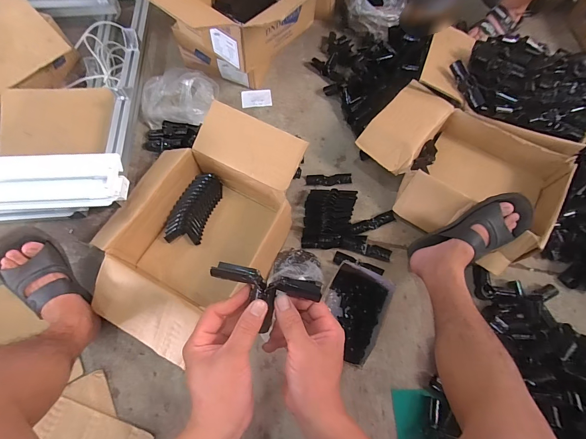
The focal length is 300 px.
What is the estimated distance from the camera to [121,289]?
0.64 metres

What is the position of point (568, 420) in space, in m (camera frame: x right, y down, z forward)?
(0.484, 0.353, 0.535)

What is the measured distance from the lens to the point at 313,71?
1.07 m

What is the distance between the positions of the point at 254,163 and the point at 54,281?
0.49m

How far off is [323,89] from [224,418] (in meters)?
0.98

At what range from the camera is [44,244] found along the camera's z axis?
0.61 meters

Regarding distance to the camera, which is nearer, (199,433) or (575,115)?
(199,433)

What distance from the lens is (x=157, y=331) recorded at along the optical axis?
2.050 ft

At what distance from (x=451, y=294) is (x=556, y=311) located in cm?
38.2

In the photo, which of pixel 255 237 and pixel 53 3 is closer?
pixel 255 237

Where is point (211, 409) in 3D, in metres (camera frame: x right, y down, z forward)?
(-0.078, 0.182, 0.292)

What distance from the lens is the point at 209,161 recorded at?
79.0cm

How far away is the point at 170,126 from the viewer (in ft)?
3.04

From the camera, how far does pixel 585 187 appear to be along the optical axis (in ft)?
2.74

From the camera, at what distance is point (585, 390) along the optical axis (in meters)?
0.57

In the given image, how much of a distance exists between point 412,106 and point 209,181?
1.952 feet

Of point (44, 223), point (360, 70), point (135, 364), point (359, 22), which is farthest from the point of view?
point (359, 22)

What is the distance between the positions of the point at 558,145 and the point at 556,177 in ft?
0.37

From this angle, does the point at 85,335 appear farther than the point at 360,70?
No

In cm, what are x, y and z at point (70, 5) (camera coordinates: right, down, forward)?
(-75.9, -73.0, 104.0)

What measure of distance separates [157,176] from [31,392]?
1.619ft

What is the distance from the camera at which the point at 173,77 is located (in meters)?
0.94

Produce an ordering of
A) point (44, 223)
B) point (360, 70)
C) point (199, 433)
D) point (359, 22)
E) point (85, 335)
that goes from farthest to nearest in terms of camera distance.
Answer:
point (359, 22), point (360, 70), point (44, 223), point (85, 335), point (199, 433)
